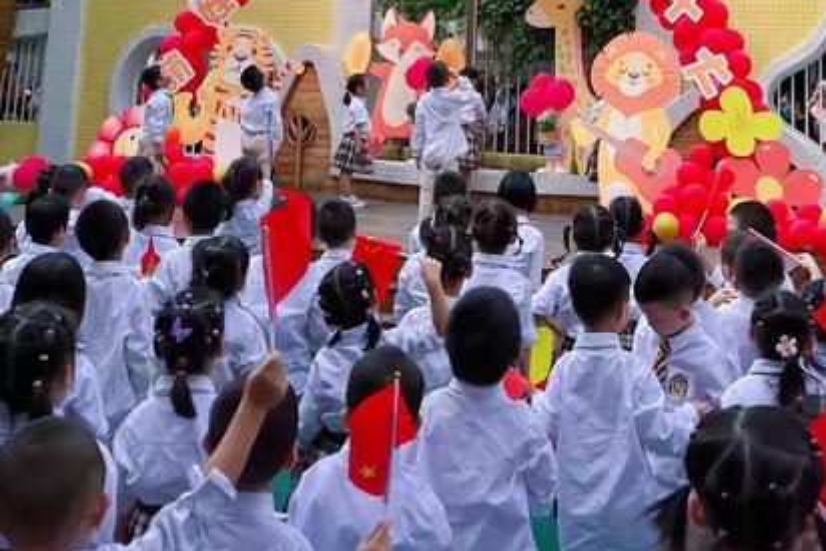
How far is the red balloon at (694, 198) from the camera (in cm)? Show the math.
Opposite edges: (694, 184), (694, 215)
Physical size ≈ 21.3 cm
Size in pixels = 215 - 184 = 31 px
Focal length ≈ 1000 px
Depth = focal length × physical size / size in pixels = 1000 × 21.3 / 31 = 687.1 cm
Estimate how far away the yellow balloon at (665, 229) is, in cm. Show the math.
Opposite edges: (665, 212), (665, 242)
Physical size ≈ 18.8 cm
Size in pixels = 242 - 212 = 30 px
Depth = focal length × physical size / size in pixels = 1000 × 18.8 / 30 = 626.7 cm
